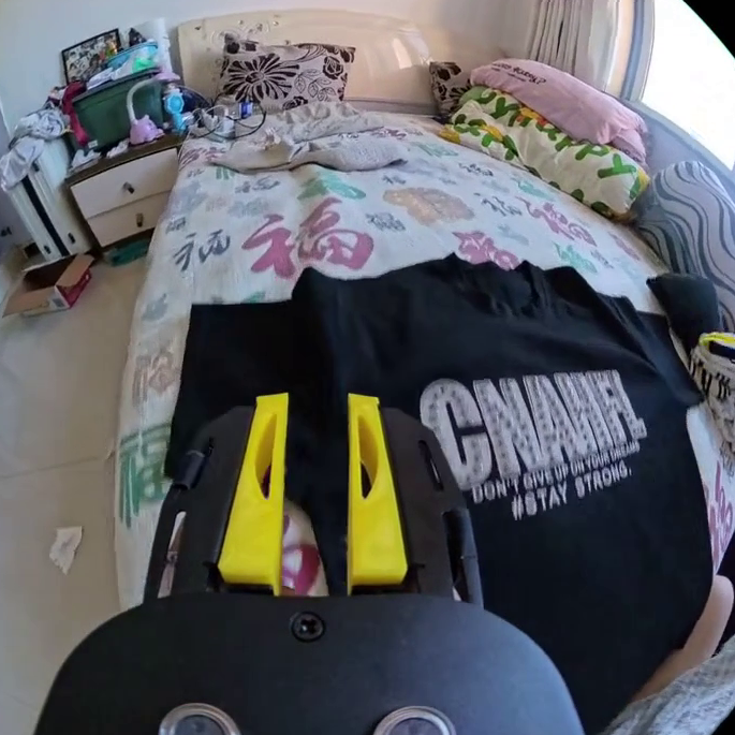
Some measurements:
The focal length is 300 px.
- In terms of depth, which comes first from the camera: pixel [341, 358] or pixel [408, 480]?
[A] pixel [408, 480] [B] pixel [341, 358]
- A
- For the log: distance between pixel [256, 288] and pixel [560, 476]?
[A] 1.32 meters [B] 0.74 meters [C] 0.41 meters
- C
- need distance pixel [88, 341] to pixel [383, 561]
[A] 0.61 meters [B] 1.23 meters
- B
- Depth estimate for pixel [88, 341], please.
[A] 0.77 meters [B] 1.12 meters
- A
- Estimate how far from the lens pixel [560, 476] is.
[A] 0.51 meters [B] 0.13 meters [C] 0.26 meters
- C
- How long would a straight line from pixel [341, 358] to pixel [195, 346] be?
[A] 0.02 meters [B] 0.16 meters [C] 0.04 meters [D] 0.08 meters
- B
